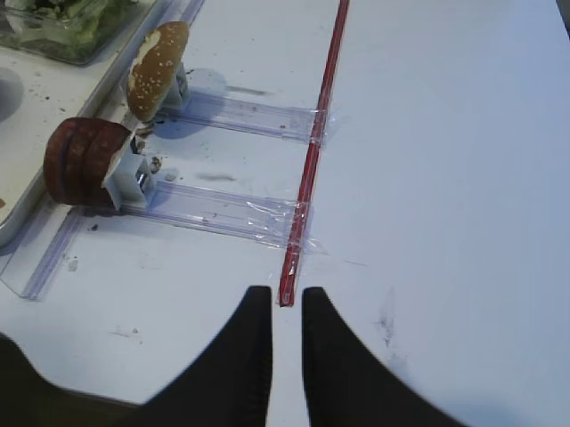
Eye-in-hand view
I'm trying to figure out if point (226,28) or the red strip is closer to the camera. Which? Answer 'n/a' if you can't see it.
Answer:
the red strip
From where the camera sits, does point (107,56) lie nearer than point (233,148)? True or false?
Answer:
false
